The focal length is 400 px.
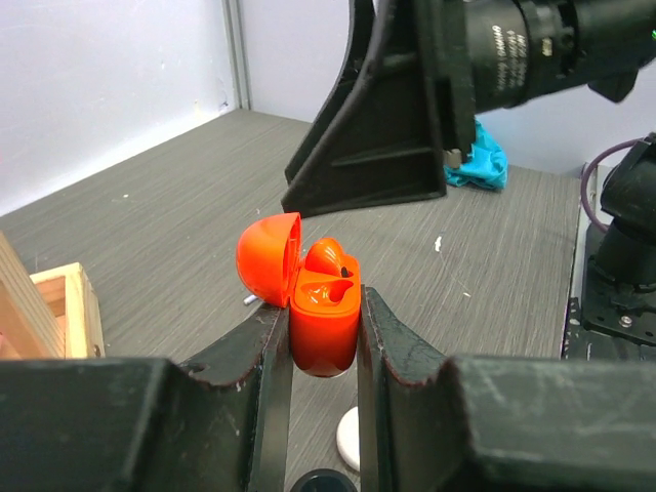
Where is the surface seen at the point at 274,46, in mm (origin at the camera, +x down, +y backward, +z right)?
(-420, -837, -113)

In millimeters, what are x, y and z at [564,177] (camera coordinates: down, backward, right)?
(-112, -643, 381)

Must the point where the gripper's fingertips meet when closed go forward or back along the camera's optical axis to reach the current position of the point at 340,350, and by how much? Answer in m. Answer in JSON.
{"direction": "back", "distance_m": 0.038}

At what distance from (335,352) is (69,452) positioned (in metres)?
0.086

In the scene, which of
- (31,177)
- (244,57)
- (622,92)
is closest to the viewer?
(622,92)

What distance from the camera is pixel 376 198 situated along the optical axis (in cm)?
19.8

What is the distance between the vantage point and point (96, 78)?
64.6 cm

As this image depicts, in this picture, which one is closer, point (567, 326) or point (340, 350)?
point (340, 350)

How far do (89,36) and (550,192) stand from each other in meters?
0.749

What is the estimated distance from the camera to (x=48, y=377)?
0.033m

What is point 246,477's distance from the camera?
71 millimetres

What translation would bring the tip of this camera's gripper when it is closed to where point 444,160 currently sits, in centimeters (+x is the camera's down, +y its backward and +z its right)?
(-6.0, -4.7, 5.9)

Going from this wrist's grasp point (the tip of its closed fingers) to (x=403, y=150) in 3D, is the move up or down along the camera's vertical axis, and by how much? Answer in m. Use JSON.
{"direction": "up", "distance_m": 0.062}

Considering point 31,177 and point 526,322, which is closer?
point 526,322

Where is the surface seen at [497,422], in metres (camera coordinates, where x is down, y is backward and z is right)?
(0.014, -0.032, 0.014)

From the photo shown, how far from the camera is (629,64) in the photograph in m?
0.198

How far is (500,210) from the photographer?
56.4 centimetres

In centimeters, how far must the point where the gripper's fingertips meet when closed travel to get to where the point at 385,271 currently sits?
31.9

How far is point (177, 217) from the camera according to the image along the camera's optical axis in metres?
0.549

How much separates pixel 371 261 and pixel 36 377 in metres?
0.446

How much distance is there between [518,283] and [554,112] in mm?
379

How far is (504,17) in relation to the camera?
183 mm

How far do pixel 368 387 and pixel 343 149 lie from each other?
0.125 meters

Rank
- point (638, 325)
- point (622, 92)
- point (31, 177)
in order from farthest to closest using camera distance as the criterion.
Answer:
point (31, 177)
point (638, 325)
point (622, 92)

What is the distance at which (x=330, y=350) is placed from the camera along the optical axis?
111 mm

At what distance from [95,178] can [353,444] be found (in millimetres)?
585

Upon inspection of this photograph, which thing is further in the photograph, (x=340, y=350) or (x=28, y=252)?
(x=28, y=252)
